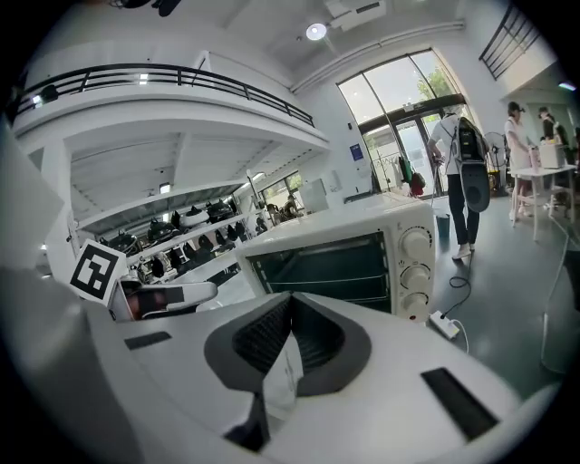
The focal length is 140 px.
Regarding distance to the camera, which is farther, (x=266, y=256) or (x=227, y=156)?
(x=227, y=156)

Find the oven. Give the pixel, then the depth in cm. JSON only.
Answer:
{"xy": [363, 255], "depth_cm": 24.0}

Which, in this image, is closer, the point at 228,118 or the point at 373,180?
the point at 228,118

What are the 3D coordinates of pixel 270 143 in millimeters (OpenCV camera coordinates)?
(-539, -2049, 3027)

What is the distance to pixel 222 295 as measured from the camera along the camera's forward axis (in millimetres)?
1579

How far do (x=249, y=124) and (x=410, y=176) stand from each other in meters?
3.789

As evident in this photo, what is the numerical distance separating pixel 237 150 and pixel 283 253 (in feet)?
11.153

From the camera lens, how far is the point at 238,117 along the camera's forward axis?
1601 mm

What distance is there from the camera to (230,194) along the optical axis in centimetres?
220.8

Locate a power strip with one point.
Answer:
[445,323]

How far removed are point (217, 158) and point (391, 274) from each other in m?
3.643

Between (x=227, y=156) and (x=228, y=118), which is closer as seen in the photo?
(x=228, y=118)

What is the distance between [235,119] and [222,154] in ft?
4.636

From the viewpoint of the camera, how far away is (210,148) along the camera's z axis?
2280mm

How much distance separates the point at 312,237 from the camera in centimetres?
24.7

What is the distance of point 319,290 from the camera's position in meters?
0.318

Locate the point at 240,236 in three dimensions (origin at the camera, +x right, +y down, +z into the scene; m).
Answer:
(-0.876, 0.158, 2.227)

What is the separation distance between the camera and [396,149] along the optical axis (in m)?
2.950

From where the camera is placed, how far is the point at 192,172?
9.299 ft
